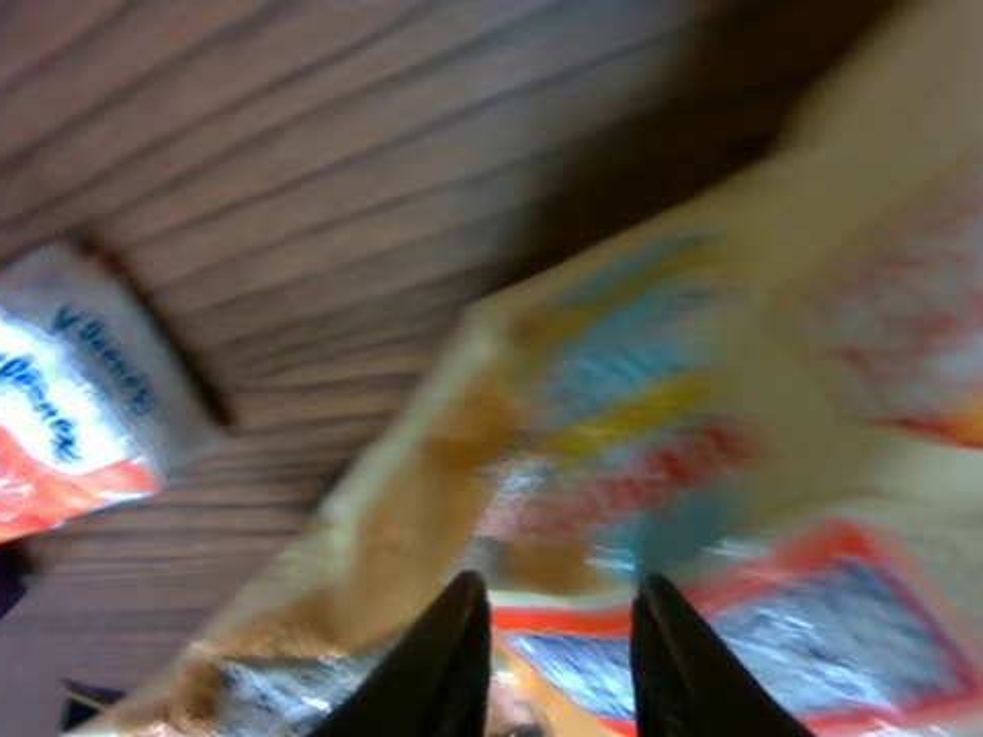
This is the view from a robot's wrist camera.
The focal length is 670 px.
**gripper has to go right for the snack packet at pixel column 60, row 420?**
No.

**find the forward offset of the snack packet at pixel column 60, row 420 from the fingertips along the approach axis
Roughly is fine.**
4 cm.

